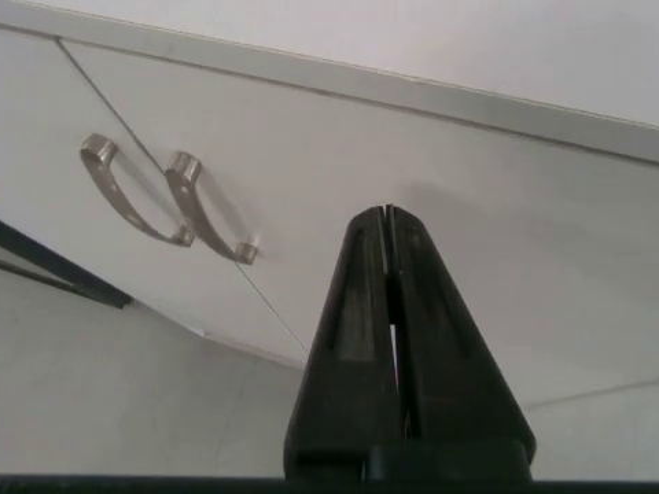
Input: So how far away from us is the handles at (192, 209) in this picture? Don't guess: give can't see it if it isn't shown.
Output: 30.7cm
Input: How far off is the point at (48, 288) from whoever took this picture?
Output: 100.8cm
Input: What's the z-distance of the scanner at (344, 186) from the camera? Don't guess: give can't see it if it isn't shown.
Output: can't see it
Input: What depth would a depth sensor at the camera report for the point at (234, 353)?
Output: 89.5cm
